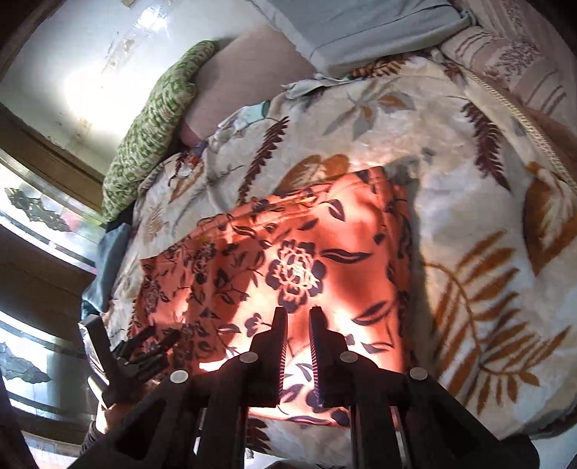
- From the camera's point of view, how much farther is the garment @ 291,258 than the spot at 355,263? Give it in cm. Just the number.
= 4.2
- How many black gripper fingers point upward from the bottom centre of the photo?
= Two fingers.
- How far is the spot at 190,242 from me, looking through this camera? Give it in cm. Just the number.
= 35.0
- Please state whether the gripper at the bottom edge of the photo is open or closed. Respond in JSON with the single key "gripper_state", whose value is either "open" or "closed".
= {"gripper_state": "open"}
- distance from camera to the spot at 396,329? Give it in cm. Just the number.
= 13.8
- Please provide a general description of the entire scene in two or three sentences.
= A piece of orange-red fabric with a dark floral pattern lies on a bed covered by a pale sheet printed with brown leaves. Pillows and other pieces of fabric rest around the far edges of the bed. Black robotic gripper fingers extend into the view from the bottom, and another dark mechanical device is visible at the left.
